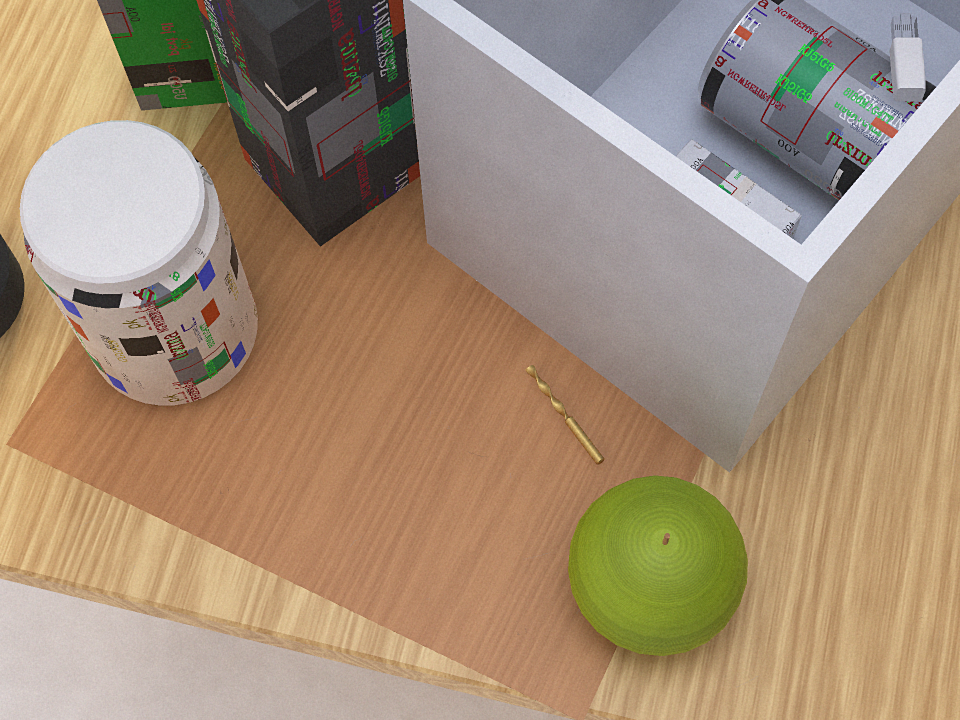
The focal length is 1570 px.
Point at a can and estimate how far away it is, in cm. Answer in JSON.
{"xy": [805, 91], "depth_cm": 78.7}
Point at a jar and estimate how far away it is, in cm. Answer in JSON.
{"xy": [140, 260], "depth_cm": 67.4}
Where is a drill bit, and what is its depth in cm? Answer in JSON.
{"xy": [568, 418], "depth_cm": 79.2}
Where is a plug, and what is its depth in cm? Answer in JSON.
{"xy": [907, 59], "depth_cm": 77.2}
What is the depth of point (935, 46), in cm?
87.6
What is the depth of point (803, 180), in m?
0.844
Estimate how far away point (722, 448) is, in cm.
76.7
